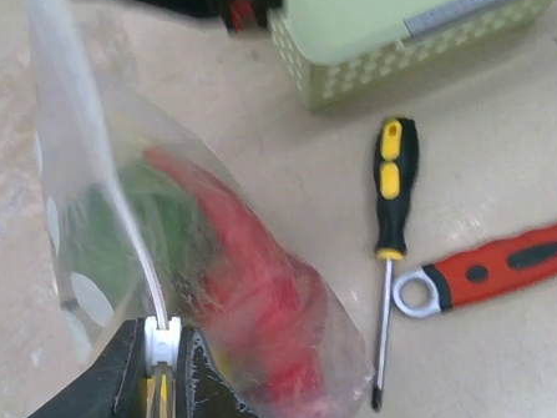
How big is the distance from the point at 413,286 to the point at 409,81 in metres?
0.158

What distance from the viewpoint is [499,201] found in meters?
0.405

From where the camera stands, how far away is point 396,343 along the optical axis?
37.3 centimetres

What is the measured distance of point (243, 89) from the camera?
43.4 centimetres

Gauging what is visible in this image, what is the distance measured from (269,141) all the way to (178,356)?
1.044 feet

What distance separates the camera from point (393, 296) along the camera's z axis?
0.375m

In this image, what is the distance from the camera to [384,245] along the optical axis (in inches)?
14.90

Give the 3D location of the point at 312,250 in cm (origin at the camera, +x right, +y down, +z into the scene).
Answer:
(2.3, 3.0, 39.3)

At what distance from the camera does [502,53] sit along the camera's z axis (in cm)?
44.3

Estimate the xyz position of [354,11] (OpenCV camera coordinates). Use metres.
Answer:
(0.058, -0.156, 0.452)

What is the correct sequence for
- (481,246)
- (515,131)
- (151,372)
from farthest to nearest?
(515,131)
(481,246)
(151,372)

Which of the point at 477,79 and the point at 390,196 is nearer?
the point at 390,196

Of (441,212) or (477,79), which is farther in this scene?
(477,79)

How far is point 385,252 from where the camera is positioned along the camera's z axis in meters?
0.377

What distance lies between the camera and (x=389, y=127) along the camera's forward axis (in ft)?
1.291

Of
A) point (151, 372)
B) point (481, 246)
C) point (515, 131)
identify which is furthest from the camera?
point (515, 131)

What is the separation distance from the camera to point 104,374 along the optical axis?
0.095 m

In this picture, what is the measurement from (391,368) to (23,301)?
26.9cm

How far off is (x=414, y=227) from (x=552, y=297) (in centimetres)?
9.8

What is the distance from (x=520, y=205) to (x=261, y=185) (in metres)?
0.181

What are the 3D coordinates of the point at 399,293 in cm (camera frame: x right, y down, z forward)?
(7.9, 5.7, 37.5)

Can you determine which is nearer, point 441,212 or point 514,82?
point 441,212

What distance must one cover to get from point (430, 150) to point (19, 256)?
319 millimetres
